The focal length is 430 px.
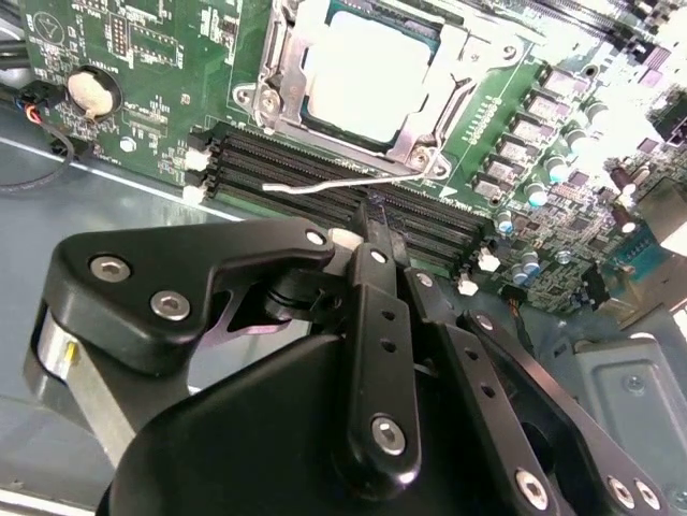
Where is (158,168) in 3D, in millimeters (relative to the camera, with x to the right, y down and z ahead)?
(-95, -45, 219)

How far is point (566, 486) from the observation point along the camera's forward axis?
83 mm

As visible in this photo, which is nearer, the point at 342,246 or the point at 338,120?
the point at 342,246

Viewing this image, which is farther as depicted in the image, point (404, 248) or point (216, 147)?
point (216, 147)

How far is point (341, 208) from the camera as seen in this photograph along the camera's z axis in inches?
8.58

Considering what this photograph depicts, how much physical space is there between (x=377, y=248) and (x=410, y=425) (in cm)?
6.3

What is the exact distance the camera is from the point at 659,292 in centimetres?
19.7

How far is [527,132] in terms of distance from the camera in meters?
0.173

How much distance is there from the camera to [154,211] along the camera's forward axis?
0.212 meters

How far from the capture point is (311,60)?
0.164 m

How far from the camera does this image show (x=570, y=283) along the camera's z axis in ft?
0.767

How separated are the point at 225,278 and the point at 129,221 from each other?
0.140 meters

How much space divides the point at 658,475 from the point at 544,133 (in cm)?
13.6

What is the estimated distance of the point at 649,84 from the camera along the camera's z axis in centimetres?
16.0

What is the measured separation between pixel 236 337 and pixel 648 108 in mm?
177

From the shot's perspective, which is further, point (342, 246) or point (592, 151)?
point (592, 151)

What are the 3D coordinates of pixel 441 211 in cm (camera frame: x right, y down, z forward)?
(4.9, -2.2, 21.1)

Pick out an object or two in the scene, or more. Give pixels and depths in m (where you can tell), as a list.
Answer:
- dark socket (269, 65): 0.169 m
- thin wire lever (323, 186)
- round coin battery (89, 90): 0.187 m
- cpu (370, 70): 0.163 m
